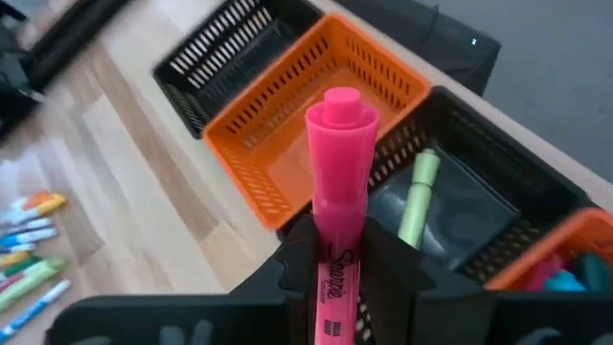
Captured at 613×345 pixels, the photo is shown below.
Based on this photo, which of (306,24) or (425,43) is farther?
(425,43)

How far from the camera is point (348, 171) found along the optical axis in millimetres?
80

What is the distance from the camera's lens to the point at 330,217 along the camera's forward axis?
8.8 cm

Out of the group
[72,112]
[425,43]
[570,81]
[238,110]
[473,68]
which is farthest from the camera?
[570,81]

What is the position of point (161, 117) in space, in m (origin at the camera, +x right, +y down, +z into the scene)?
(-0.174, -0.067, 0.368)

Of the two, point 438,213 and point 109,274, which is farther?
point 109,274

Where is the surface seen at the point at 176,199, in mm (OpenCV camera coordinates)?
(-138, 27, 326)

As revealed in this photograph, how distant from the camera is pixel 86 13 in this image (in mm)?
465

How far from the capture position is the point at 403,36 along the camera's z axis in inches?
27.26

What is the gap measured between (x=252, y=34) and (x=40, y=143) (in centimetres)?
34.2

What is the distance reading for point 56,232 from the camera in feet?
1.214

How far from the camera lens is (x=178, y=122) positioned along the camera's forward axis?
35.6cm

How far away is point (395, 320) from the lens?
0.224 ft

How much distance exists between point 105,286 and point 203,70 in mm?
253

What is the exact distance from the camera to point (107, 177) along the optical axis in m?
0.368

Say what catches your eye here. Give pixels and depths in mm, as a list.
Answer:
- pink marker (337, 182): 82 mm
- green marker (416, 199): 233 mm
- black bin (479, 207): 229 mm

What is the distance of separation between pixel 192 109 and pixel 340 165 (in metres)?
0.271

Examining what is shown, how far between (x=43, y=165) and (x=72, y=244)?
13.8 centimetres
